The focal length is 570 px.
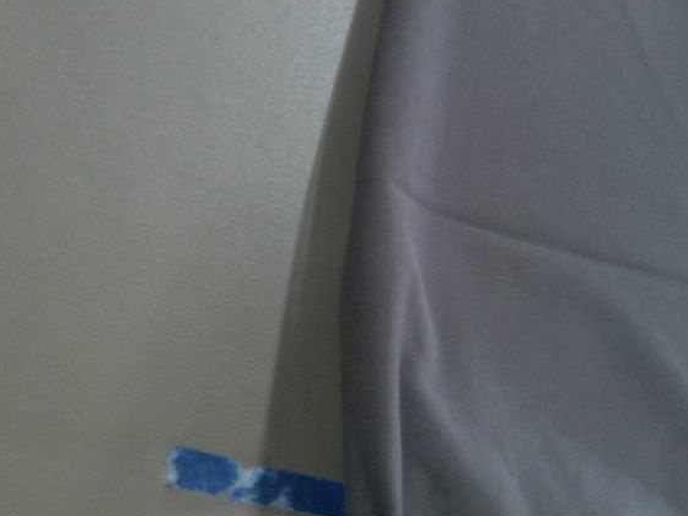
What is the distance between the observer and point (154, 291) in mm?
150

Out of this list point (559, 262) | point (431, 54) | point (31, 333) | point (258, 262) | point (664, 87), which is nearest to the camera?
point (31, 333)

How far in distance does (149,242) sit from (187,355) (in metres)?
0.032

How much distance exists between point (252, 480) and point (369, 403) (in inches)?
1.54

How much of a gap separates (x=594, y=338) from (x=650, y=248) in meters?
0.051

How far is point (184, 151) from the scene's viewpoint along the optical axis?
154 millimetres

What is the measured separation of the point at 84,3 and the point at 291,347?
0.106 meters

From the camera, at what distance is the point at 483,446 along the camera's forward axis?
0.637 feet

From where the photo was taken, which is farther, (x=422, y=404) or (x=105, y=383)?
(x=422, y=404)

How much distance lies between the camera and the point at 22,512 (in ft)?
0.445

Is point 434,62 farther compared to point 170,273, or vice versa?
point 434,62

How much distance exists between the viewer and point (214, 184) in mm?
157

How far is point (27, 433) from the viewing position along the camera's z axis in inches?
5.37

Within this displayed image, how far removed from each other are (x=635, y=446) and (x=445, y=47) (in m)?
0.176

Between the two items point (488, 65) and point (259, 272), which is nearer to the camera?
point (259, 272)

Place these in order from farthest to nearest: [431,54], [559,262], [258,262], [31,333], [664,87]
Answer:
[664,87], [559,262], [431,54], [258,262], [31,333]

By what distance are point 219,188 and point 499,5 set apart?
0.126 m

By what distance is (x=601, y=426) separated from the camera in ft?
0.736

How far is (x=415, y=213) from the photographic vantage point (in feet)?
0.613

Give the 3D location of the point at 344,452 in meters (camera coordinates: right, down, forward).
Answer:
(0.000, 0.057, 0.170)

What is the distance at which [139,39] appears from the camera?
0.149 metres

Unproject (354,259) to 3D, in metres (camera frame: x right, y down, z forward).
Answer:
(0.003, 0.001, 0.177)

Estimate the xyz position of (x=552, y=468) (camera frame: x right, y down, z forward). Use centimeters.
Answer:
(7.7, 7.8, 21.1)
